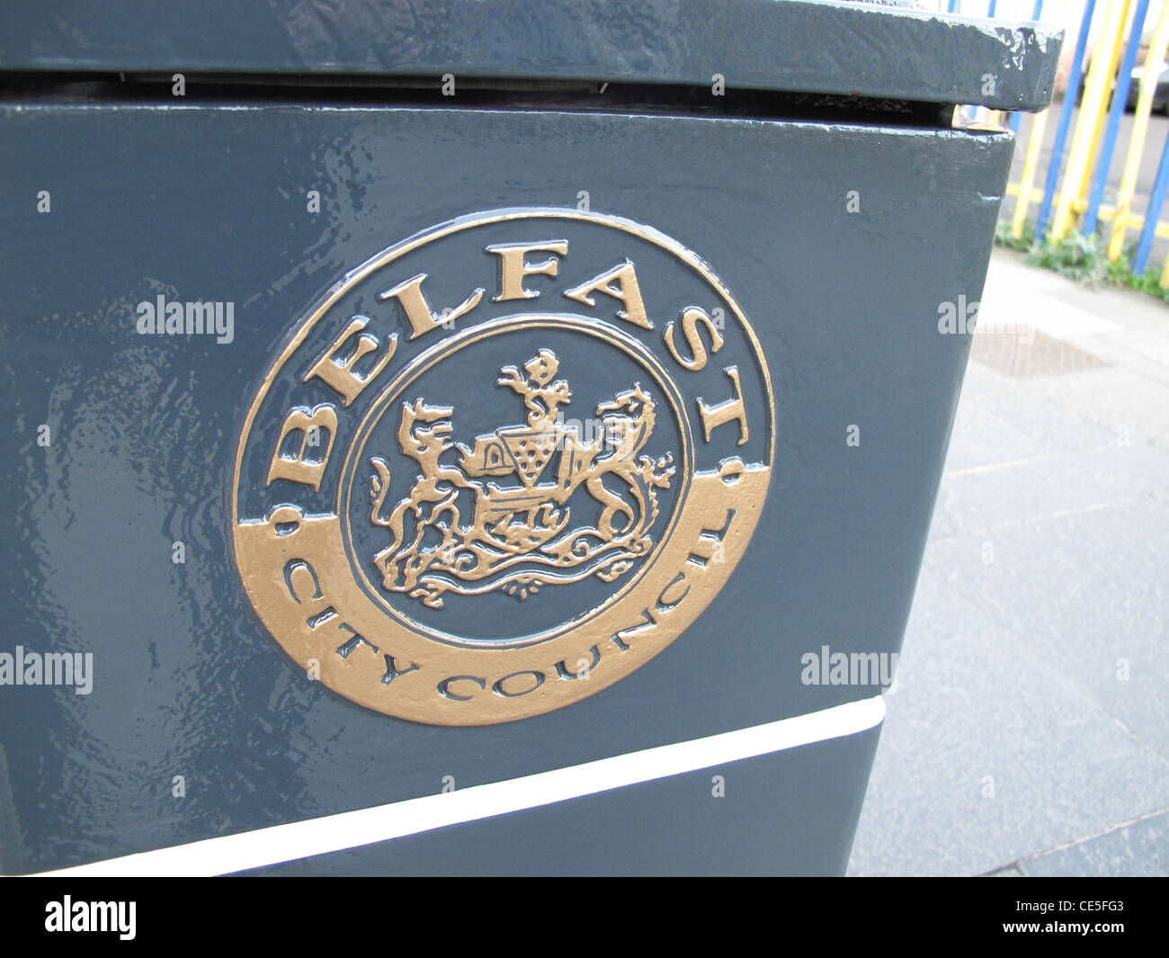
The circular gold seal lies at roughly 0.60 m from the camera.
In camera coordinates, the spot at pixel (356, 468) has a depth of 0.58 m.
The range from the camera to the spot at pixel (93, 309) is 0.54 m.
